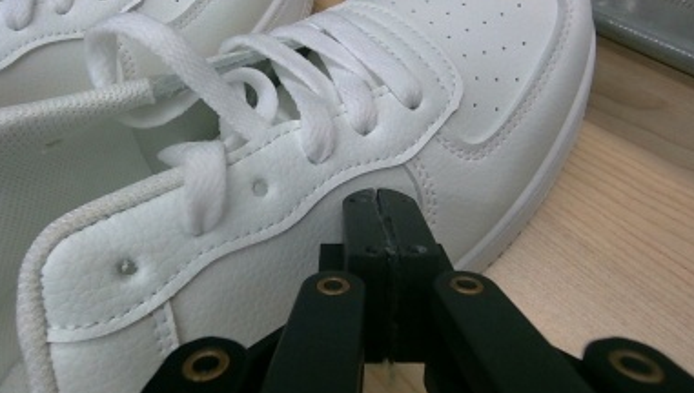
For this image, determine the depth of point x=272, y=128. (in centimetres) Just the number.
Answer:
10.0
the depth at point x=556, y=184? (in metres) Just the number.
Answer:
0.160
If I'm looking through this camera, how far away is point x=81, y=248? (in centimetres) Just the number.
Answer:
7.8
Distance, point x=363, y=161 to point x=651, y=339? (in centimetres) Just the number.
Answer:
11.9
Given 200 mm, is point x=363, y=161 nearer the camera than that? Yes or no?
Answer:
yes
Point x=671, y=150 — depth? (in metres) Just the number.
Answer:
0.155
